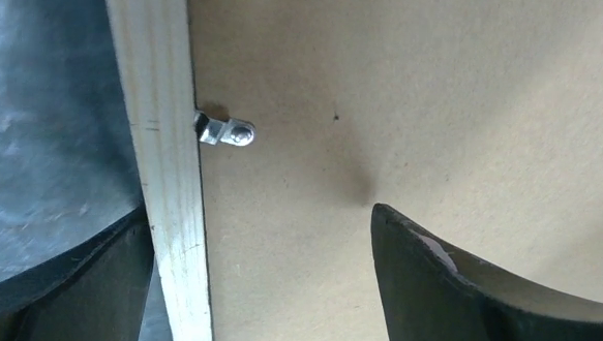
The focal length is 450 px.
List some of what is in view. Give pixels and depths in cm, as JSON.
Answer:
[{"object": "board", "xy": [444, 43], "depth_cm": 12.6}, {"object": "pale rail", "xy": [159, 64], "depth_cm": 10.1}]

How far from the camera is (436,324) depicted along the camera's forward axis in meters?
0.096

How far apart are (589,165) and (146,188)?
0.171 m

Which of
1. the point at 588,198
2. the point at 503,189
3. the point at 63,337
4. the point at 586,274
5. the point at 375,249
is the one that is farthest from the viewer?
the point at 586,274

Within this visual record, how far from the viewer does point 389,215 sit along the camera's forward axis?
0.132 m

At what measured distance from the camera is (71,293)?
0.262ft

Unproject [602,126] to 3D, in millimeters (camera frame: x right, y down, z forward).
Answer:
(110, -16, 172)

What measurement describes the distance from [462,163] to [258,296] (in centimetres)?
9.5

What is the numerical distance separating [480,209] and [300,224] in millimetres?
76

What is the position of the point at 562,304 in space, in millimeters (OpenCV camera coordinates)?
(41, 21, 74)

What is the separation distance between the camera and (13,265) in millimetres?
145

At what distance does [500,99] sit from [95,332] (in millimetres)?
133

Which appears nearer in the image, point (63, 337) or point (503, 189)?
point (63, 337)

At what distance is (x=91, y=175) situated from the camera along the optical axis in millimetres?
129

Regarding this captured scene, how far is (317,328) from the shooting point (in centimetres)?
21.7

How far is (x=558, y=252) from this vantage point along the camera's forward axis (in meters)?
0.231

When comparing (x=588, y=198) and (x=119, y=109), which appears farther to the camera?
(x=588, y=198)

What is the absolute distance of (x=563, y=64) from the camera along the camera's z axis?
145 mm
